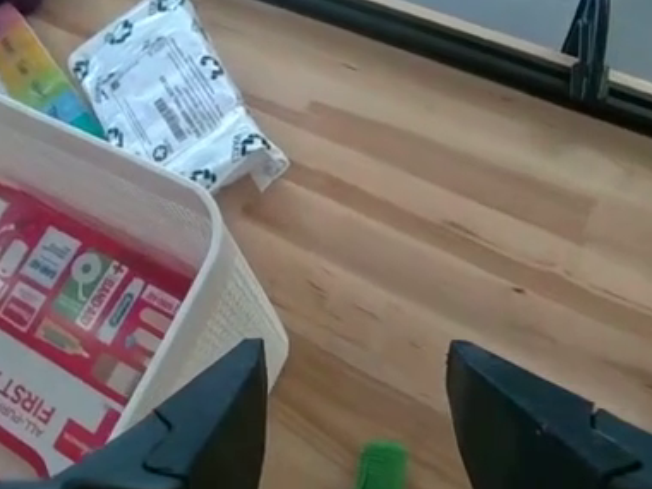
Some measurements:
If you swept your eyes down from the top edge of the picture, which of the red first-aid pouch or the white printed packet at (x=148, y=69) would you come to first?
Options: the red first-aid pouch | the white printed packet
the white printed packet
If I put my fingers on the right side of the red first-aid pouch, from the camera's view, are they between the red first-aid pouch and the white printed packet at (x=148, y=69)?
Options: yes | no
yes
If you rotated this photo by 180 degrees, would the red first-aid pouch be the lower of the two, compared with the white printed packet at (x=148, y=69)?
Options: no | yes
no
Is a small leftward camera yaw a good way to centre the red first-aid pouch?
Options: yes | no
yes
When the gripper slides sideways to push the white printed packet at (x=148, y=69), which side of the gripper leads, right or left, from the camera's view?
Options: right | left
left
